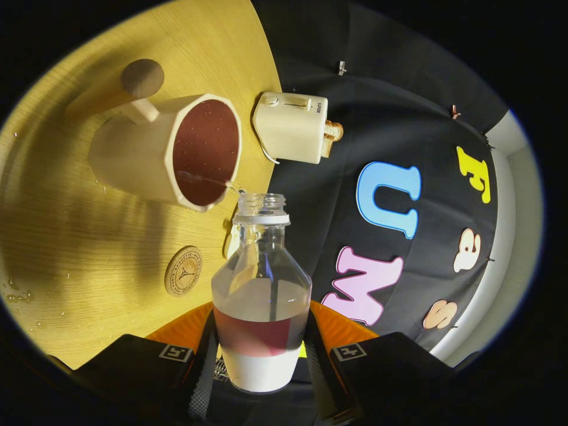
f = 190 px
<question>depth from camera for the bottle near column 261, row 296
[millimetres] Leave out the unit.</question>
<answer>90</answer>
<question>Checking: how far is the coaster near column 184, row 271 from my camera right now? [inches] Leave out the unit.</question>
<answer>9.2</answer>
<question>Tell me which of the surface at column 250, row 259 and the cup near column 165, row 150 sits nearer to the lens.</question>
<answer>cup near column 165, row 150</answer>
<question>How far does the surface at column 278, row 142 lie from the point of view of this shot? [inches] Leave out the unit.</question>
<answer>17.3</answer>
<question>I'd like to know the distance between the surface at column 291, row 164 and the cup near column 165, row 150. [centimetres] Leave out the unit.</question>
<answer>69.1</answer>
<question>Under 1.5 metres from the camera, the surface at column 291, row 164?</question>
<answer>Yes.</answer>
